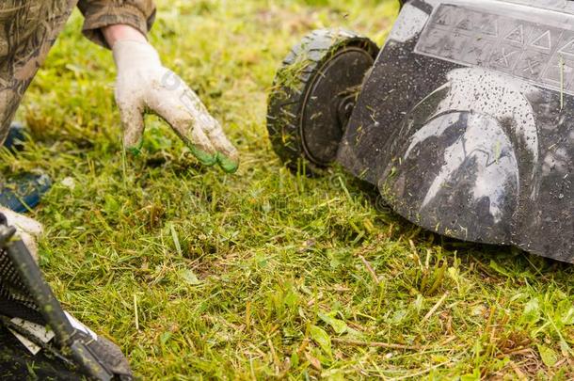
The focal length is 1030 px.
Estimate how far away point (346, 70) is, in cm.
123.4
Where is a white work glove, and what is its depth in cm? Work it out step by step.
Location: (167, 104)
Endpoints: (113, 51), (234, 170)
Size in pixels = sqrt((234 - 113)^2 + (170 - 51)^2) = 170 px
Actual size: about 19.1 cm
Distance from the camera = focal length * actual size / size in pixels = 1030 * 19.1 / 170 = 115.7 cm
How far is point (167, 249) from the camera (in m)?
1.131
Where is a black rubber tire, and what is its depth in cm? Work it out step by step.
Location: (301, 87)
Endpoints: (279, 155), (331, 31)
Size in pixels = sqrt((331 - 279)^2 + (155 - 31)^2) = 134 px
Actual size: about 15.9 cm
Distance from the camera = focal length * actual size / size in pixels = 1030 * 15.9 / 134 = 122.2 cm
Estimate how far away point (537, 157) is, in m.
1.053
